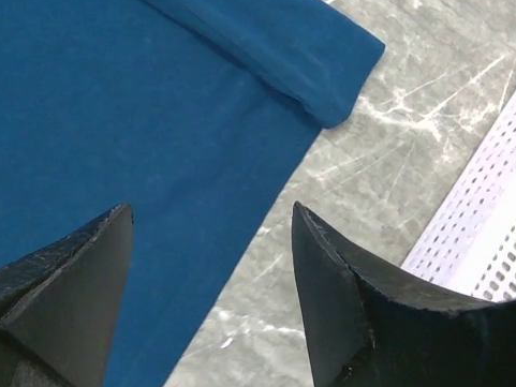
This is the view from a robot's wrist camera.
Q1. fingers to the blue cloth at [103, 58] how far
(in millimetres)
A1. From the fingertips, the distance to the blue cloth comes to 177mm.

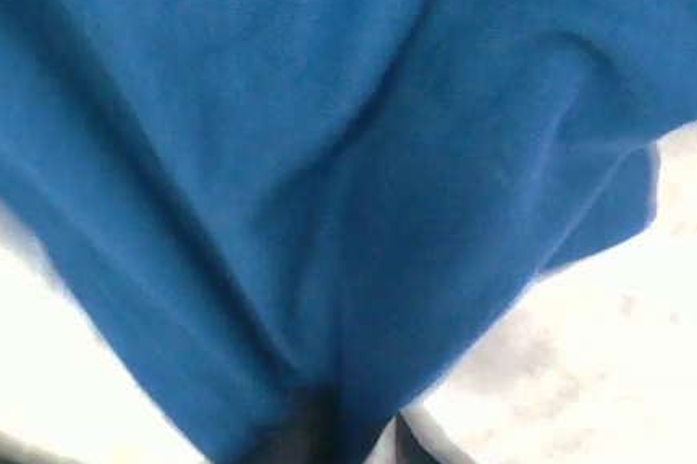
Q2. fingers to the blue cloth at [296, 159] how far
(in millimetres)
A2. From the fingertips, the distance to the blue cloth comes to 66mm.

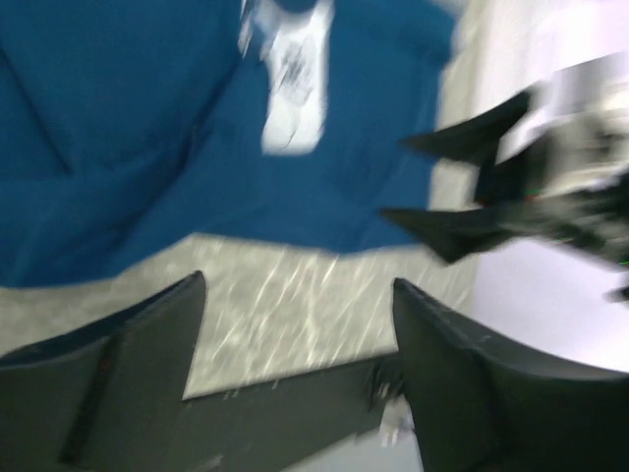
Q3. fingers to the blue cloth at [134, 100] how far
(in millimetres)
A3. From the fingertips, the distance to the blue cloth comes to 192mm.

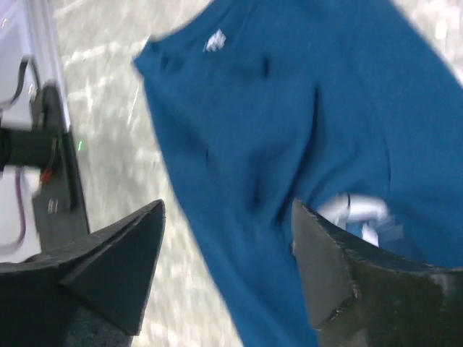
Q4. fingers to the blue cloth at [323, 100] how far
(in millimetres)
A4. From the fingertips, the distance to the blue cloth comes to 127mm.

